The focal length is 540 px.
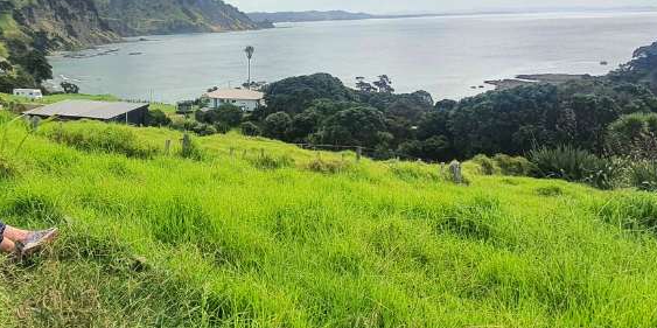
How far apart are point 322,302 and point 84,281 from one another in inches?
52.6

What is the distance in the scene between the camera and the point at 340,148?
38132mm

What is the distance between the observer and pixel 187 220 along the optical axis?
421cm

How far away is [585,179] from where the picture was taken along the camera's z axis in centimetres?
2137

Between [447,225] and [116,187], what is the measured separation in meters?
3.07

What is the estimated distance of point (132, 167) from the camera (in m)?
6.63

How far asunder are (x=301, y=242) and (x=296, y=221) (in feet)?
1.43

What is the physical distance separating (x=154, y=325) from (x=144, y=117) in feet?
131

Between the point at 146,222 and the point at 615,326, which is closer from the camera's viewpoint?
the point at 615,326

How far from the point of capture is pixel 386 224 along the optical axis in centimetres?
473

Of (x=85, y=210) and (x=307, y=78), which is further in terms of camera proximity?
(x=307, y=78)

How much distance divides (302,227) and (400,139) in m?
39.3

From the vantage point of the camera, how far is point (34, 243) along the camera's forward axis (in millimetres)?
3052

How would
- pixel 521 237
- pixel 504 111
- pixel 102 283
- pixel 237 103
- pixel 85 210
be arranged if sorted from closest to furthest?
pixel 102 283, pixel 85 210, pixel 521 237, pixel 504 111, pixel 237 103

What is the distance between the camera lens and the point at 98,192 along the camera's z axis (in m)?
4.73

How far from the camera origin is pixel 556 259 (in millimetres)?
4274

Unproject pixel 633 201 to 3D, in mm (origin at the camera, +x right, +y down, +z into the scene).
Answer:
(3077, 341, 6645)

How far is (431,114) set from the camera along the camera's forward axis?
146 ft

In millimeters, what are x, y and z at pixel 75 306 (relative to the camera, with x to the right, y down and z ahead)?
(-1332, 748, 2678)

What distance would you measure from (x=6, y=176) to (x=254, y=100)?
54434 millimetres

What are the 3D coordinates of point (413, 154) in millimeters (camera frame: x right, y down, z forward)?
(5482, -837, 40926)

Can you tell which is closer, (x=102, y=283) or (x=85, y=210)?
(x=102, y=283)

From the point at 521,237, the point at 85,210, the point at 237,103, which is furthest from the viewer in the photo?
the point at 237,103
